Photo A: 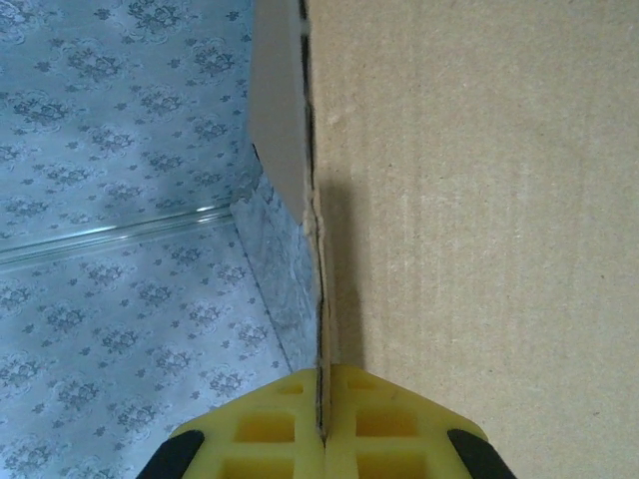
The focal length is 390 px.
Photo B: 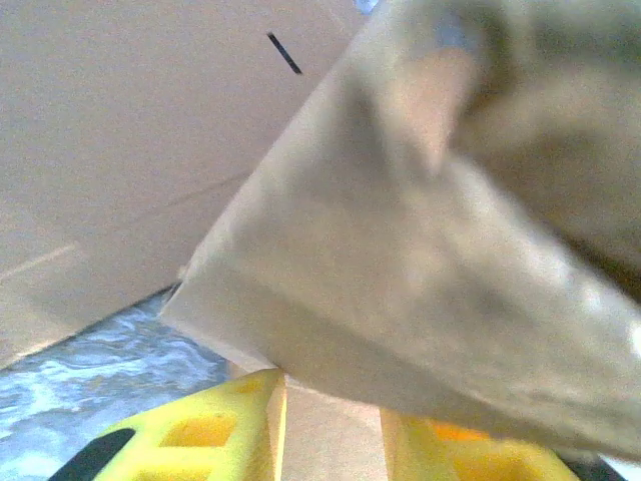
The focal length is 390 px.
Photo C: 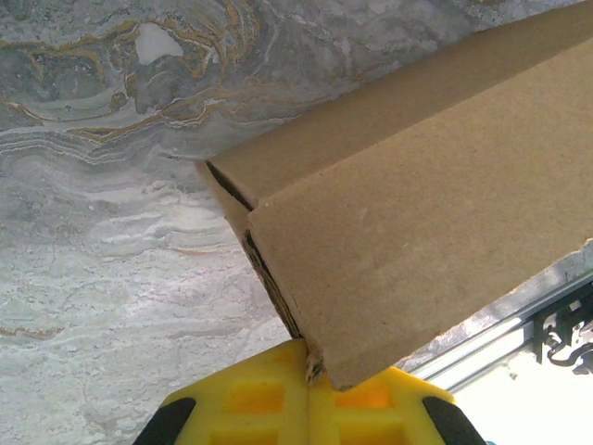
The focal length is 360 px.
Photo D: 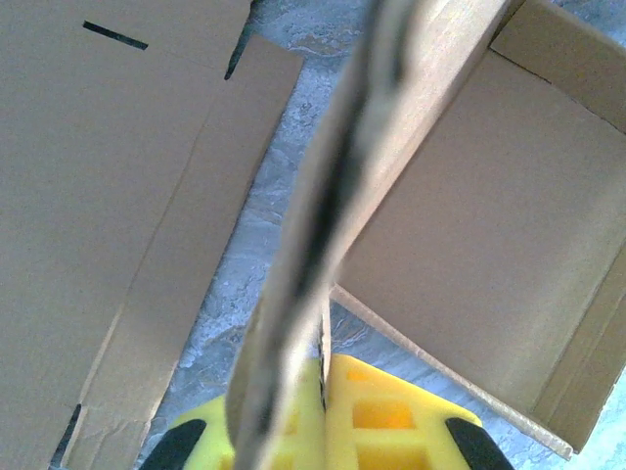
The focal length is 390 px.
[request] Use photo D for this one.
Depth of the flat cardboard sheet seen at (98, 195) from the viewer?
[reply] ~0.212 meters
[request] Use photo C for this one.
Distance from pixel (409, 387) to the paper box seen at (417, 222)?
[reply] ~0.037 meters
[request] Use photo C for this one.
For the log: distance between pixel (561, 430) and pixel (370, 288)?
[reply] ~0.558 meters
